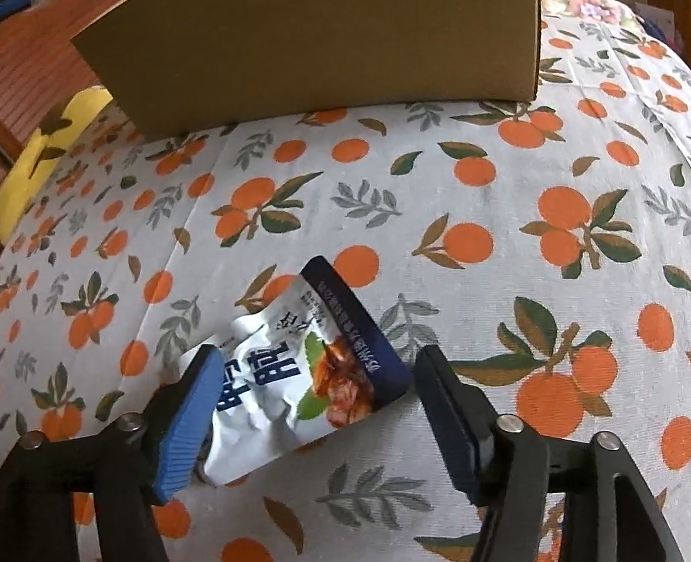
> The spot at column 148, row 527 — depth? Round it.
5 centimetres
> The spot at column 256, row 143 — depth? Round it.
22 centimetres
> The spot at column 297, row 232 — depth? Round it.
17 centimetres
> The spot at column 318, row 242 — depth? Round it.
16 centimetres
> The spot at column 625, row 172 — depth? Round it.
14 centimetres
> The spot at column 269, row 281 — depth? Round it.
16 centimetres
